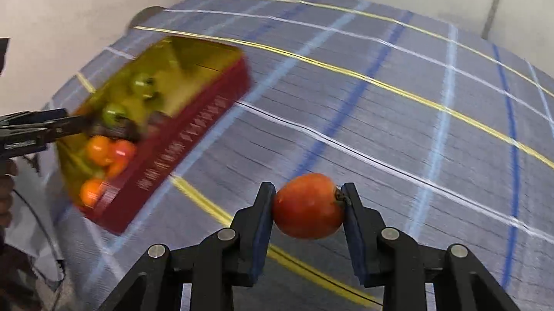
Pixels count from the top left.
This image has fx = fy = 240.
the red tomato seen at (307, 208) est. width: 32 millimeters
depth of the red tomato seen at (307, 208): 94 millimeters
